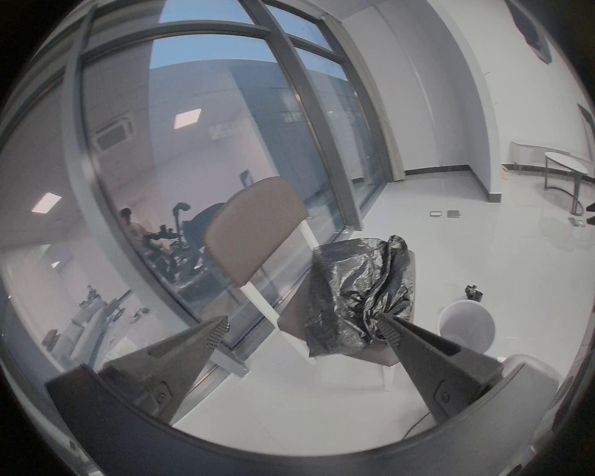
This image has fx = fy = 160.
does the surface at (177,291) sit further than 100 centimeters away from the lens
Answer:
No.
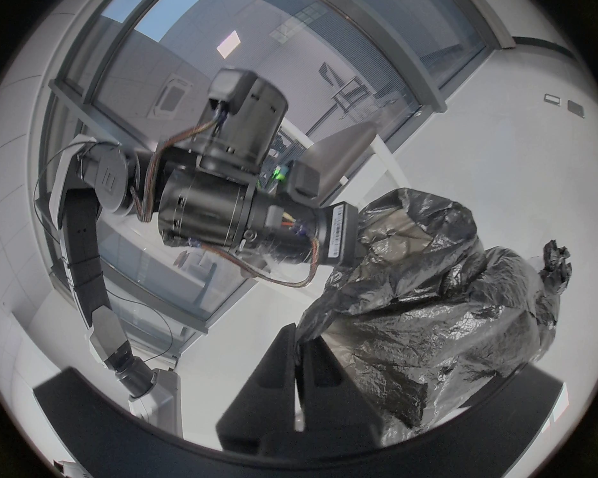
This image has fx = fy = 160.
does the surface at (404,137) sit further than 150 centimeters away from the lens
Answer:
No.
